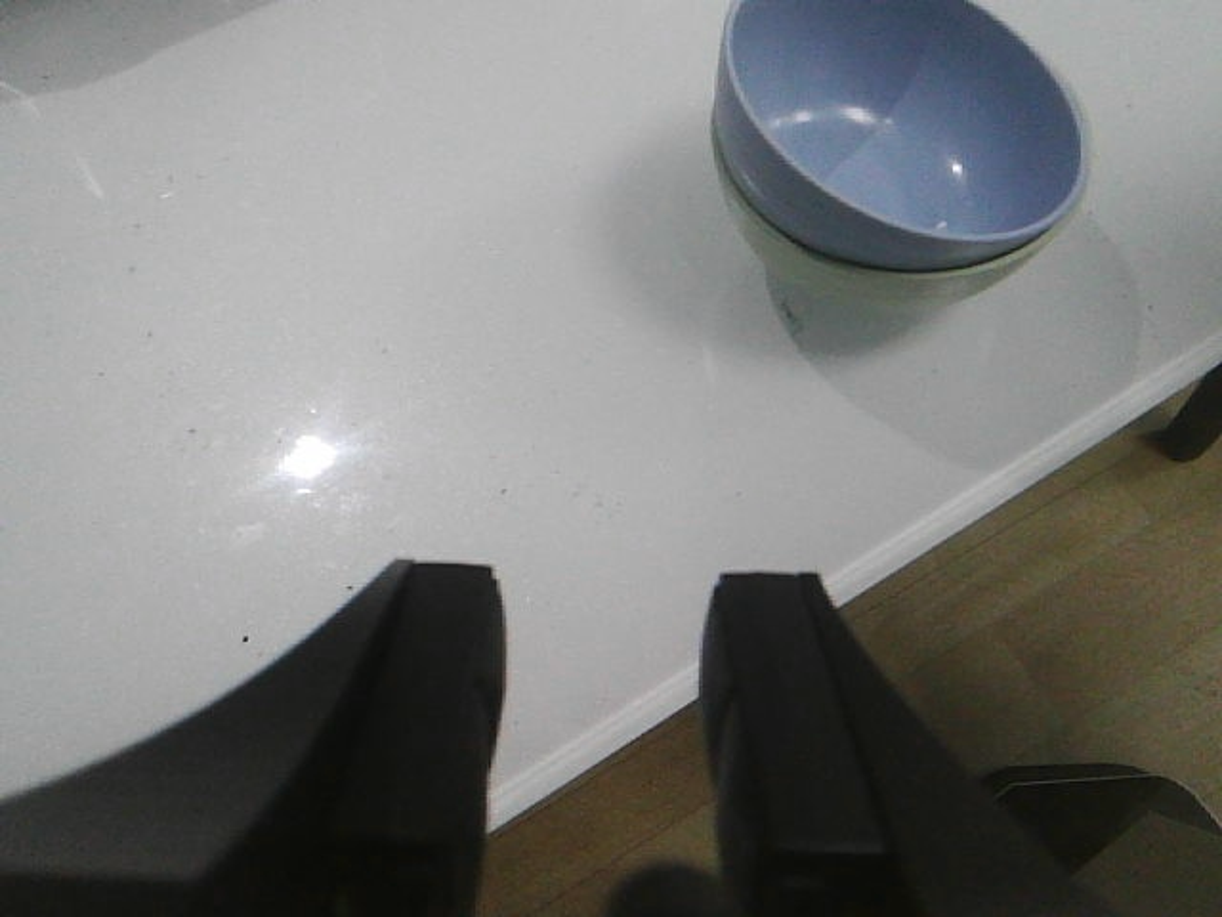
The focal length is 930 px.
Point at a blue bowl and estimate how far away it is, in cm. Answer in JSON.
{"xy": [898, 132], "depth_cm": 38.3}
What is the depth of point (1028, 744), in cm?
100.5
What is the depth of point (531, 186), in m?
0.407
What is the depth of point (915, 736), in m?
0.085
